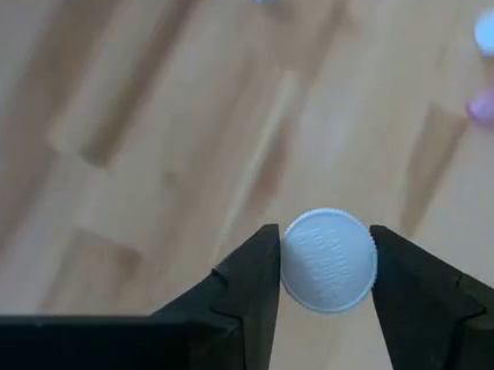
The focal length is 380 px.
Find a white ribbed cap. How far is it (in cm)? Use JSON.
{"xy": [327, 260], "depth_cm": 9.5}
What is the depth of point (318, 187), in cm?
25.2
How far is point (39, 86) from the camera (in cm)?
24.6
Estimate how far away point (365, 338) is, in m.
0.240
